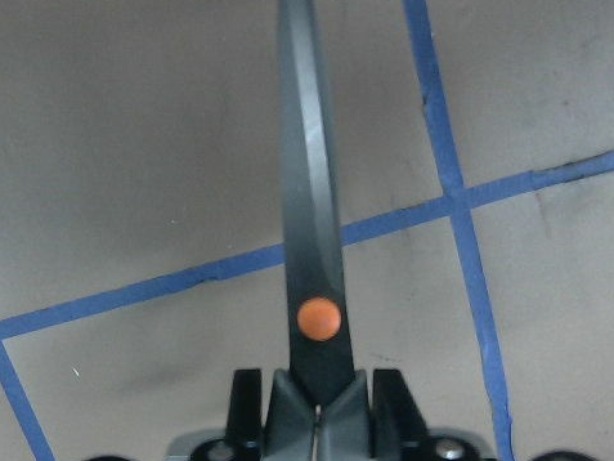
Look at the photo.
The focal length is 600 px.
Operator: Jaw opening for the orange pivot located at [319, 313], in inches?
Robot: 0.4 inches.
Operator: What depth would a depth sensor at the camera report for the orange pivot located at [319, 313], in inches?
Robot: 5.6 inches.
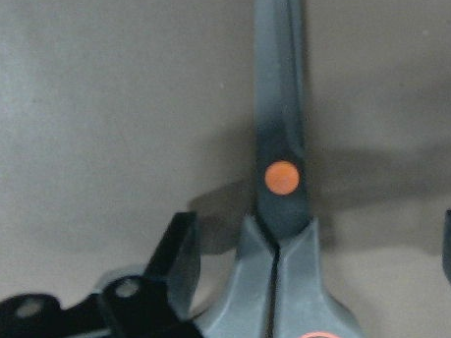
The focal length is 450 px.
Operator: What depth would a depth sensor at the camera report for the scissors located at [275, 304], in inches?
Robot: 5.5 inches.
